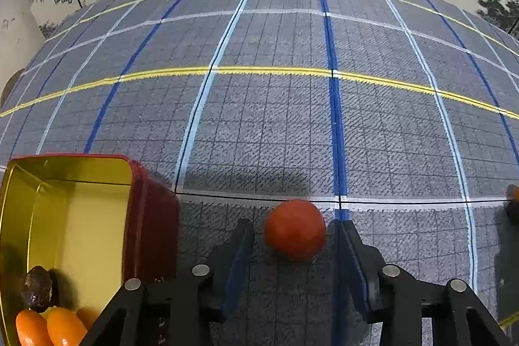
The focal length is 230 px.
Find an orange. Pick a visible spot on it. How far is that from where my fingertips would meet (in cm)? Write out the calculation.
Where the fingertips would meet: at (294, 225), depth ≈ 13.1 cm
Orange: at (294, 227), depth ≈ 10.6 cm
Forward = object depth − fingertip depth = 10.6 − 13.1 = -2.5 cm
Right of the fingertips ≈ 0.0 cm
Down from the fingertips ≈ -0.5 cm
Straight-line distance = √(forward² + right² + down²) = √((-2.5)² + 0.0² + (-0.5)²) = 2.5 cm
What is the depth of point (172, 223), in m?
0.118
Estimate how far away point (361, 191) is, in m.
0.142
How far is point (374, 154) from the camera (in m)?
0.154
